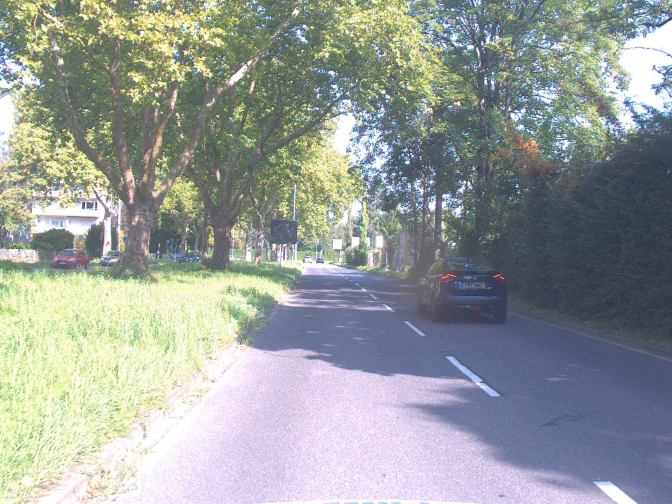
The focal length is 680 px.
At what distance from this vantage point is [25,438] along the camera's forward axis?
4431 mm

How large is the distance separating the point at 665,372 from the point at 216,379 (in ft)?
20.8

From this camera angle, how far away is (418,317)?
17.9m

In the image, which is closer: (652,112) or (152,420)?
(152,420)

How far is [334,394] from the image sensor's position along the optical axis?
314 inches

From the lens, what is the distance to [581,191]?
15.2m

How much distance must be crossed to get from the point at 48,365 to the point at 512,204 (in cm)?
1880

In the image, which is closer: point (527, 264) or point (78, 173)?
point (527, 264)

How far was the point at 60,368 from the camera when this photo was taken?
586 cm

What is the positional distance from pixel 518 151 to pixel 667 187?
32.6 ft

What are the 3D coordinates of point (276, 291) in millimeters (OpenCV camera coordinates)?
(-2076, 1323, 23744)

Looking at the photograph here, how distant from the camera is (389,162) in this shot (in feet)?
152

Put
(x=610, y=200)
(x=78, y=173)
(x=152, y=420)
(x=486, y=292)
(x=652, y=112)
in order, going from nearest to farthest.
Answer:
(x=152, y=420) → (x=652, y=112) → (x=610, y=200) → (x=486, y=292) → (x=78, y=173)

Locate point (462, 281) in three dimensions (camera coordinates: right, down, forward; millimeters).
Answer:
(2909, 651, 15605)

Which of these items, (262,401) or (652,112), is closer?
(262,401)

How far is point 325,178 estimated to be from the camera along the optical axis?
57.4 m

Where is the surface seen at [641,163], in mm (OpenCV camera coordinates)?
(5762, -1603, 12797)

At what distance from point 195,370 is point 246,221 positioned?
6814 centimetres

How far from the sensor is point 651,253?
12.7m

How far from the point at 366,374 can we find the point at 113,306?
169 inches

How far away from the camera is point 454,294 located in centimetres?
1554

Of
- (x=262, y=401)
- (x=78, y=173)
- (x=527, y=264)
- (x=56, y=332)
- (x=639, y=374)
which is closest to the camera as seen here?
(x=262, y=401)

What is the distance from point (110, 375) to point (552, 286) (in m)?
14.3
